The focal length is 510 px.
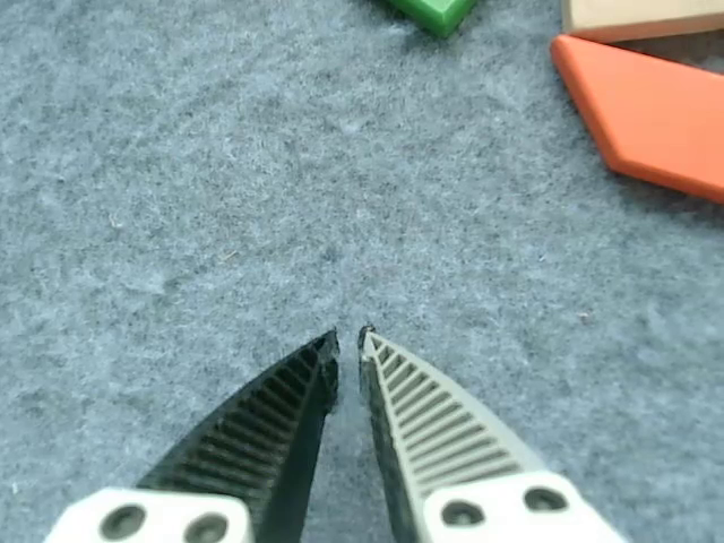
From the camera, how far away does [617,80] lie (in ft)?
0.377

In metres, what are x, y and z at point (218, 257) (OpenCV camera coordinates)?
(-0.039, -0.004, 0.140)

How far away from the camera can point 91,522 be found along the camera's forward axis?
0.233ft

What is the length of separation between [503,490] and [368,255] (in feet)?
0.230

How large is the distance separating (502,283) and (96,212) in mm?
115

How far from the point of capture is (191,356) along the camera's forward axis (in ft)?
0.458

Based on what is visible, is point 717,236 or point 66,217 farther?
point 66,217

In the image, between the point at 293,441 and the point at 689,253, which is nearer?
the point at 293,441

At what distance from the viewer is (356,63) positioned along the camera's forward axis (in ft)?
0.443

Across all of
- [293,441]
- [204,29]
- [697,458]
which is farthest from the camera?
[204,29]

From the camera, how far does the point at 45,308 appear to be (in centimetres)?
14.9

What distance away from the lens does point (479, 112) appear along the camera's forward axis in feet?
0.422

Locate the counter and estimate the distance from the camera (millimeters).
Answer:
(171, 226), 143 millimeters

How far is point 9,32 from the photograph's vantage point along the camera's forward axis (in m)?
0.157

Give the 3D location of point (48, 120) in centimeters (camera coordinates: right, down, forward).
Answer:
(-9.3, -4.5, 15.3)

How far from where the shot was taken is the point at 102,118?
149mm

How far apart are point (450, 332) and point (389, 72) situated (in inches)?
2.70

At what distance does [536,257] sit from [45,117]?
0.146 meters
